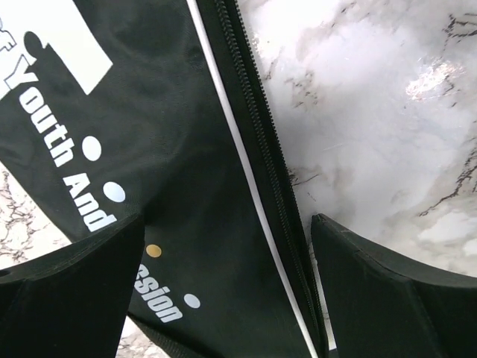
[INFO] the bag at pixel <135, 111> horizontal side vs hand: left
